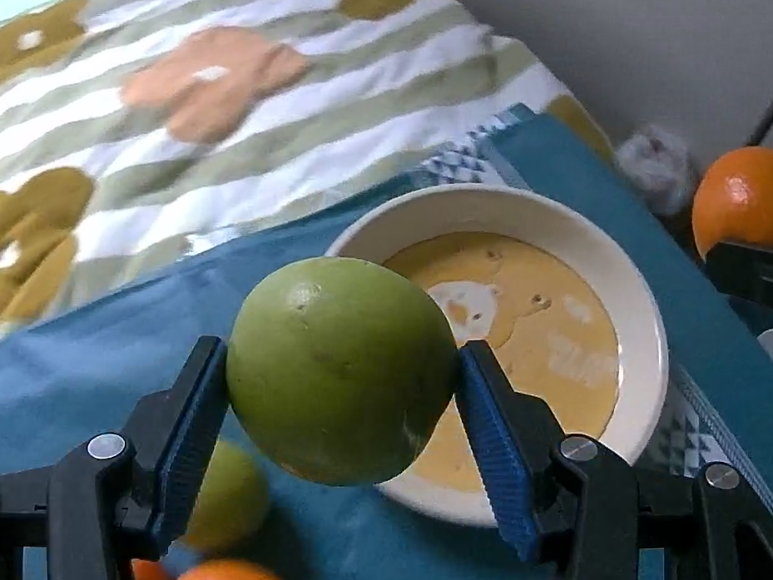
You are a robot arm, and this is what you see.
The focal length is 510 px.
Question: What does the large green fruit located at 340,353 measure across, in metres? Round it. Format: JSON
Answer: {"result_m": 0.05}

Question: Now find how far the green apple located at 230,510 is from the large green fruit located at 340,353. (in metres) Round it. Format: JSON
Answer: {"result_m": 0.14}

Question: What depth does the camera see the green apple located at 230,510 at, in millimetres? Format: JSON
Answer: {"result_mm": 184}

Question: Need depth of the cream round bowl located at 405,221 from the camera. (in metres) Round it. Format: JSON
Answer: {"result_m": 0.31}

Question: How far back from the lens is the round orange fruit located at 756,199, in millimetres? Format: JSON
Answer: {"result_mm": 128}

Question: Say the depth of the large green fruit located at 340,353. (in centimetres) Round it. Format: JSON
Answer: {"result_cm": 10}

